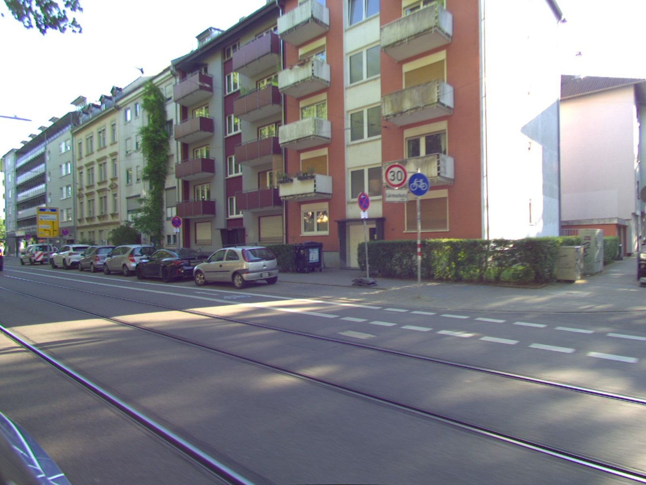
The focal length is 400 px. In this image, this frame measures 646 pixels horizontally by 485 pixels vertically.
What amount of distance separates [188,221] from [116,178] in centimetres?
1457

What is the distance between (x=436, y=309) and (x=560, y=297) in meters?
3.49

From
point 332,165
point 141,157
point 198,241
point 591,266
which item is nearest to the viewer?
point 591,266

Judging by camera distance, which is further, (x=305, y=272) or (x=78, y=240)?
(x=78, y=240)

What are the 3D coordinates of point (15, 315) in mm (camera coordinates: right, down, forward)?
(-7141, 1644, 9761)

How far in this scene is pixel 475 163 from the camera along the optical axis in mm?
15119

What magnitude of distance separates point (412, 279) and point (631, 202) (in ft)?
74.6

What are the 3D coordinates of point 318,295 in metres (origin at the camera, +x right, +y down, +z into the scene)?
(-0.12, 1.55, 12.11)

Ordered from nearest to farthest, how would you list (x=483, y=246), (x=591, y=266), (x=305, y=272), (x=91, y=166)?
(x=483, y=246), (x=591, y=266), (x=305, y=272), (x=91, y=166)

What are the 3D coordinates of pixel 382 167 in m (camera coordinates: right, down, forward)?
(2.70, -3.31, 18.06)

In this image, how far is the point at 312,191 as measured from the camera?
19527mm

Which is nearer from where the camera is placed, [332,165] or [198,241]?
[332,165]

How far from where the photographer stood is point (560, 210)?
925 inches

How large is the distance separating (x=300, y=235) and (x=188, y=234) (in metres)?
12.9

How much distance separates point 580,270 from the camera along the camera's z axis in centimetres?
1233

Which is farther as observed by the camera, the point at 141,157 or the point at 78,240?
the point at 78,240

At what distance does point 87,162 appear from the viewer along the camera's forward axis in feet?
151

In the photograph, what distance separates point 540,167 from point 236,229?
61.4ft

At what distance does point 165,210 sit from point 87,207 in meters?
18.8

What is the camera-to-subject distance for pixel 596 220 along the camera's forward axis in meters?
28.3

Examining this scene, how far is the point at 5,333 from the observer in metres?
7.60

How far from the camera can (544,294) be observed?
413 inches

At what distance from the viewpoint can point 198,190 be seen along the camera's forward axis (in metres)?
30.3
